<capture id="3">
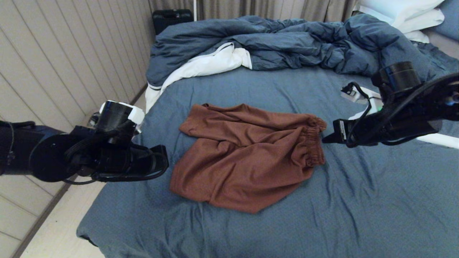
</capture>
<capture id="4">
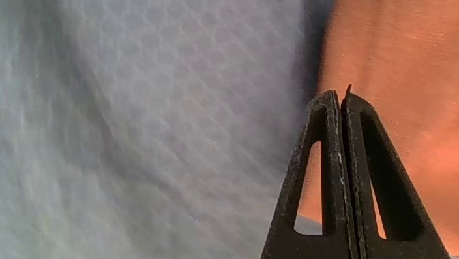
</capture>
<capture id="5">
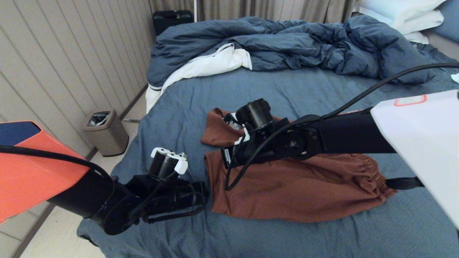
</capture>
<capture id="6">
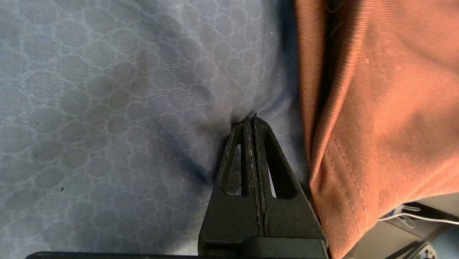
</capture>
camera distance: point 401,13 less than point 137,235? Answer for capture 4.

Yes

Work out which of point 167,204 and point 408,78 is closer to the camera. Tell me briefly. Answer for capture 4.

Point 408,78, by the look of it.

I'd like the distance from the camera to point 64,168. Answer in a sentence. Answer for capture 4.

It's roughly 6.6in from the lens.

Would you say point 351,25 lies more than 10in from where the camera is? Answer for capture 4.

No

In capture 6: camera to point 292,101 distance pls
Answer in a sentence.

Its depth is about 5.2in.

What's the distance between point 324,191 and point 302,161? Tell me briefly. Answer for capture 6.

Roughly 0.8in in a straight line.

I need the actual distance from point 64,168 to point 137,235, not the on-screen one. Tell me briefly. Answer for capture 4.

approx 1.6in

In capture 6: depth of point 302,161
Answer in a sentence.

It's 5.4in away.

